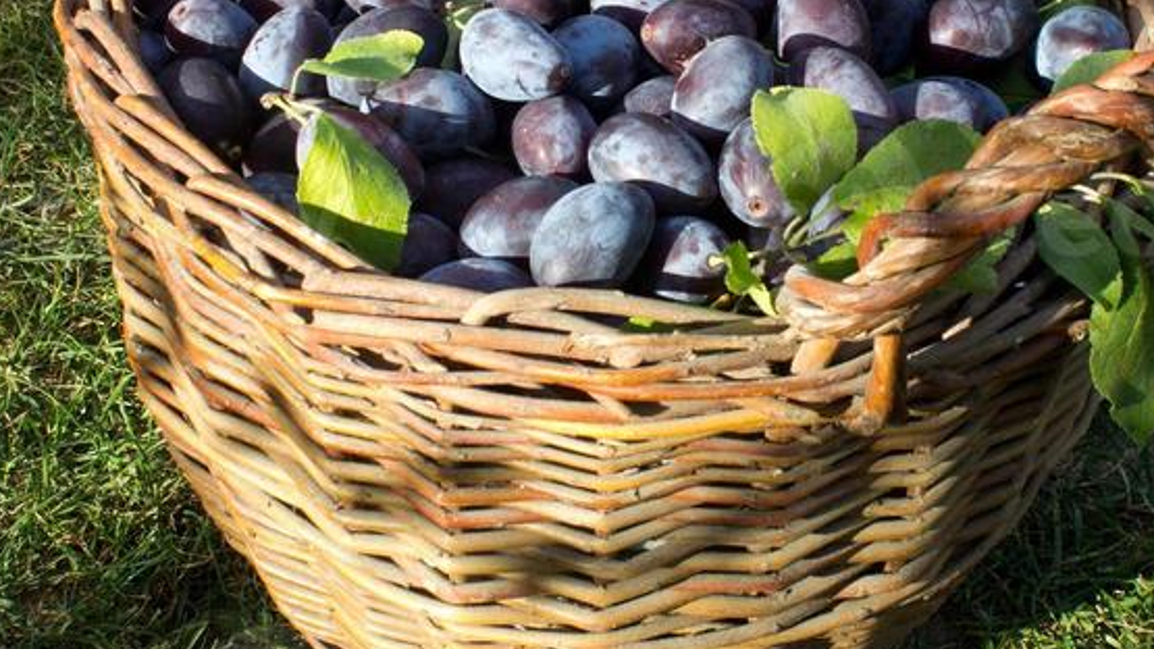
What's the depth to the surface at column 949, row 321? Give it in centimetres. Around 84 cm.
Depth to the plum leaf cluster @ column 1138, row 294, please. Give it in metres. Roughly 0.86 m from the viewpoint.
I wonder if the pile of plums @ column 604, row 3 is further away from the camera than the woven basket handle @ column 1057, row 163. yep
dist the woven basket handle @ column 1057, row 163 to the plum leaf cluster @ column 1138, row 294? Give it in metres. Estimated: 0.12 m.
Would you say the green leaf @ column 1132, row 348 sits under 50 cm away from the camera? nope
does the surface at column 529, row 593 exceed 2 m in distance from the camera nope
